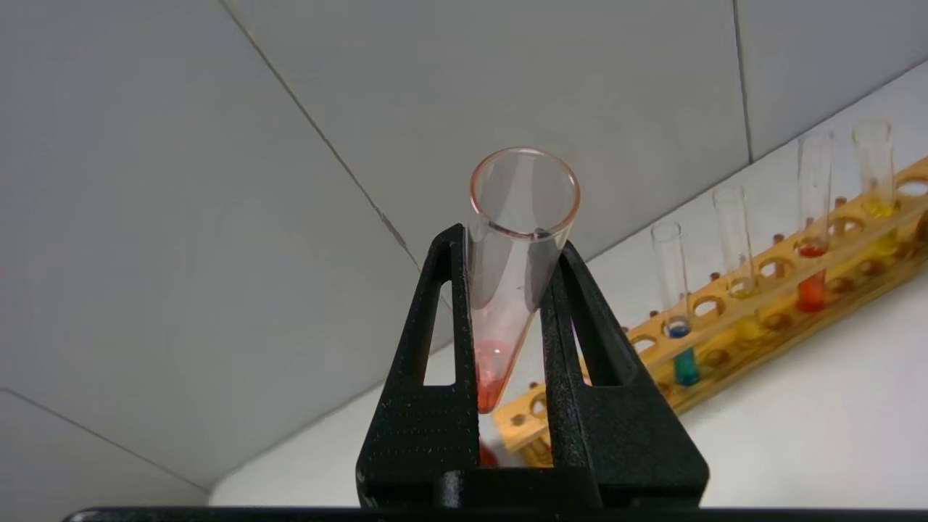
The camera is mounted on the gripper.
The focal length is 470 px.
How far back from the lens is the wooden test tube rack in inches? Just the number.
15.8
